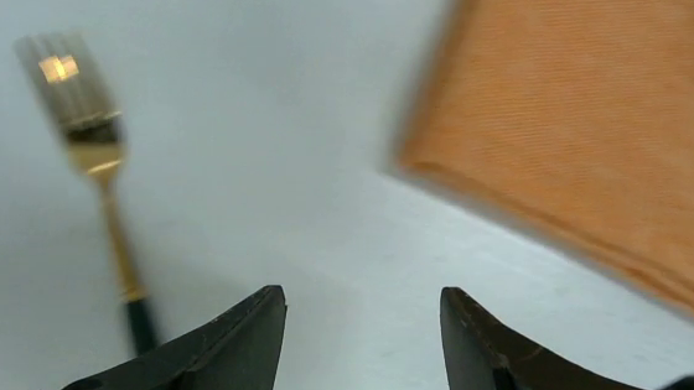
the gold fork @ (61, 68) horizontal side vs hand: left
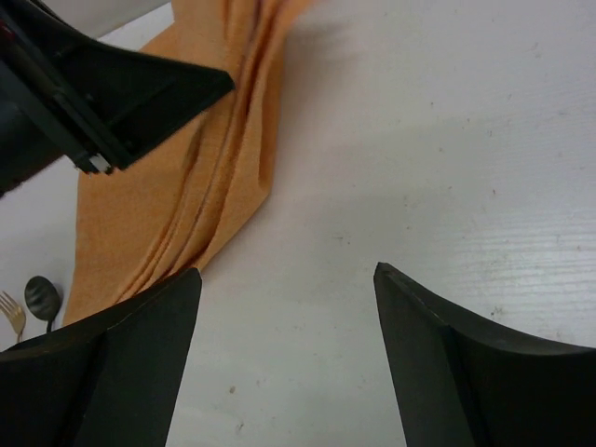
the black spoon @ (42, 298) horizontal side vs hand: left
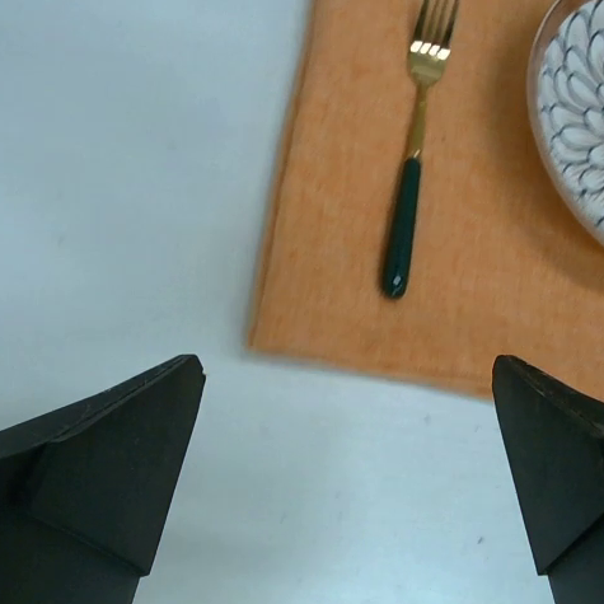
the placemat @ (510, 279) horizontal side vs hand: right
